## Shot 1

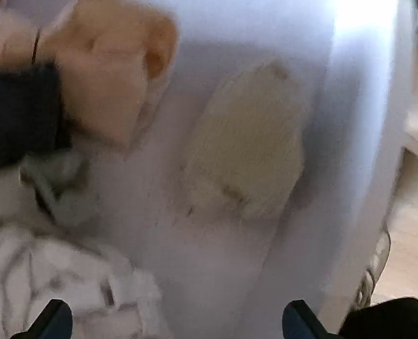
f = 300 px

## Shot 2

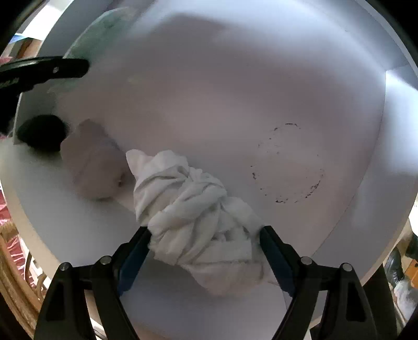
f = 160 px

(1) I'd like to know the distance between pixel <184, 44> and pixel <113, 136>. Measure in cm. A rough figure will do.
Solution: 13 cm
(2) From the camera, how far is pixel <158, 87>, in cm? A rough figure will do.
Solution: 14 cm
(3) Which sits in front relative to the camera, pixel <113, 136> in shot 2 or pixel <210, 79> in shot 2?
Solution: pixel <210, 79> in shot 2
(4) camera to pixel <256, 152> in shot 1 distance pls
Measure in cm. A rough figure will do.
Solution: 17 cm
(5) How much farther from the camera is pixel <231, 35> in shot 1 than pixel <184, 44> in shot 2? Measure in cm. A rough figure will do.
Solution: 8 cm
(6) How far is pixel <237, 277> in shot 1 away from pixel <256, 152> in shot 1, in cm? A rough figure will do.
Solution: 9 cm
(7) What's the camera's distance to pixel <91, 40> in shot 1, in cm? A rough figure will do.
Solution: 16 cm
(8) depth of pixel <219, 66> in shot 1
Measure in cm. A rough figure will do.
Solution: 20 cm
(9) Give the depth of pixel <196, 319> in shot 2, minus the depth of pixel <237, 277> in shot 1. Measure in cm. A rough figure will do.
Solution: -7 cm
